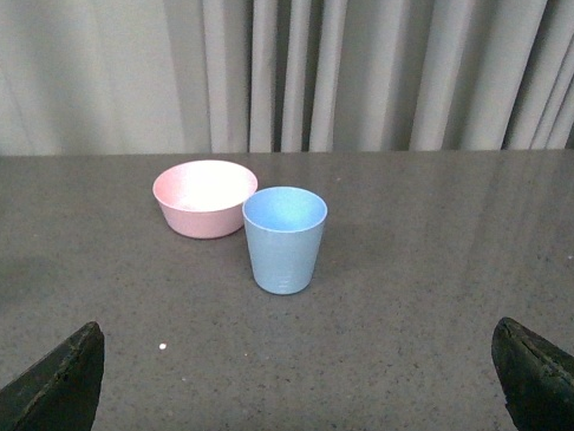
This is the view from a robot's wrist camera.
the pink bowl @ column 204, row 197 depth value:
58.9 centimeters
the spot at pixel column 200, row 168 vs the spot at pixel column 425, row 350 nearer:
the spot at pixel column 425, row 350
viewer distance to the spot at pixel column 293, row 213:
46.4 centimeters
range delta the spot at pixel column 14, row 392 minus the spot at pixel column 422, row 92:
-63.8 centimeters
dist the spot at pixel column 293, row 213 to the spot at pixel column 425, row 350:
17.3 centimeters
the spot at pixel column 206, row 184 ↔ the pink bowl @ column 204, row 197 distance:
1.6 centimeters
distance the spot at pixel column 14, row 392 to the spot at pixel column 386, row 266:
44.7 centimeters
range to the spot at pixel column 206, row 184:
59.0 centimeters
